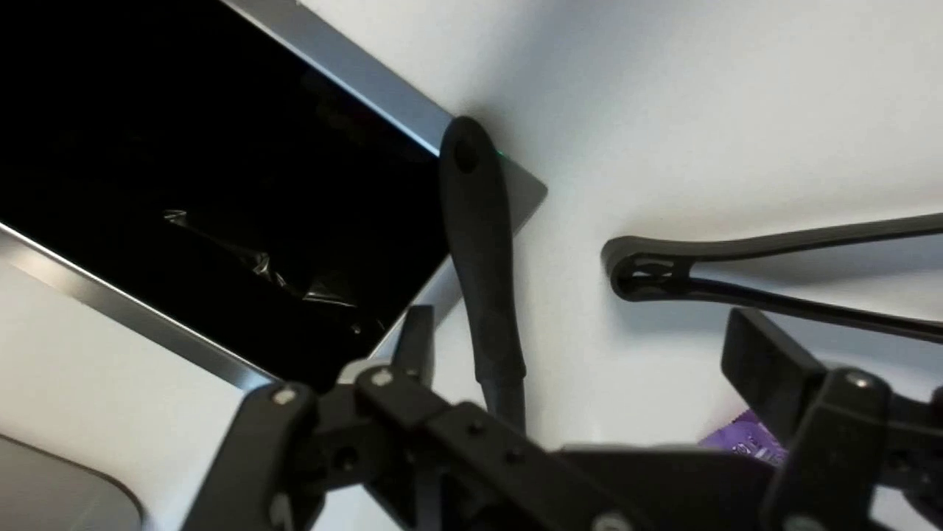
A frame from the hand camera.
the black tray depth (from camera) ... 238 mm
